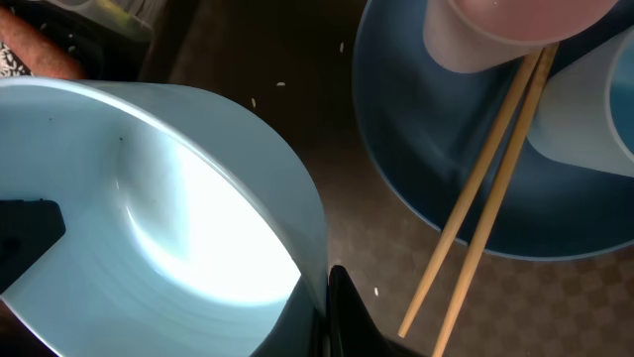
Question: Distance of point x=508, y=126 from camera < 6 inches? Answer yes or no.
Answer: no

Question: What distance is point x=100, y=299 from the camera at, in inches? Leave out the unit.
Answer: 5.1

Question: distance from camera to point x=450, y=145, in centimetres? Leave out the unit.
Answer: 22.0

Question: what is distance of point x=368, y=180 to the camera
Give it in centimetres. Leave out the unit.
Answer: 22.9

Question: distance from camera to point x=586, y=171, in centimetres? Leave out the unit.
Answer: 20.1

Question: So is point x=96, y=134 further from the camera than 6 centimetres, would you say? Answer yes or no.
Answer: yes

